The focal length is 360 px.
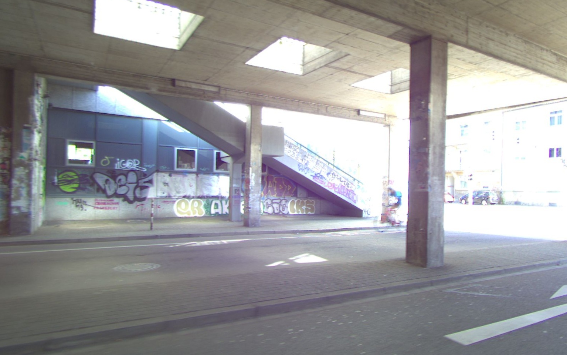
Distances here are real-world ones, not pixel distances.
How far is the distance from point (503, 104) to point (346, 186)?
7523 millimetres

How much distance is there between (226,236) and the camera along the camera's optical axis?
10.7 m

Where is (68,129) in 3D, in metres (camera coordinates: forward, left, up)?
(14.11, 8.14, 1.76)

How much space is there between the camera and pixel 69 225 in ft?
39.3

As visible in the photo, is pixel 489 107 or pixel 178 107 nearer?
pixel 178 107

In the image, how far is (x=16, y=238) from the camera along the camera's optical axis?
9.46m

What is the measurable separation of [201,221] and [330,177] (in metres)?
6.78

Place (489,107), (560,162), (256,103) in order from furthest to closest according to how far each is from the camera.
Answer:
(560,162) > (489,107) > (256,103)

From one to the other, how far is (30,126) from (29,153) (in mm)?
746

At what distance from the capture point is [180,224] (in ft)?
41.3

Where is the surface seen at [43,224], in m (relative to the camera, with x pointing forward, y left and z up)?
(12.02, 7.76, -1.48)

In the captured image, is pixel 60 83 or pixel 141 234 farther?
pixel 60 83

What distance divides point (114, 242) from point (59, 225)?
3880mm

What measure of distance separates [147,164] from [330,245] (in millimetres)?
9598

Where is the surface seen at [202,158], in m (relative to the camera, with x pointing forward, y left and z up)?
(16.57, 3.63, 0.83)

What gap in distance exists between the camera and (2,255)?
23.9ft

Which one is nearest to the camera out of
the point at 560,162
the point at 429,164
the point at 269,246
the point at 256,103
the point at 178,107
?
the point at 429,164

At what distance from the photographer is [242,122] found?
46.7 feet

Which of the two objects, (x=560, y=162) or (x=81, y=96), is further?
(x=560, y=162)

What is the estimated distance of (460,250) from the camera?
26.0ft

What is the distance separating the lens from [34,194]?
1164 cm

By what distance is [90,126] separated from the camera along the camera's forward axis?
47.5 ft

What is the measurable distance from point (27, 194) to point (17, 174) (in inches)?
22.3
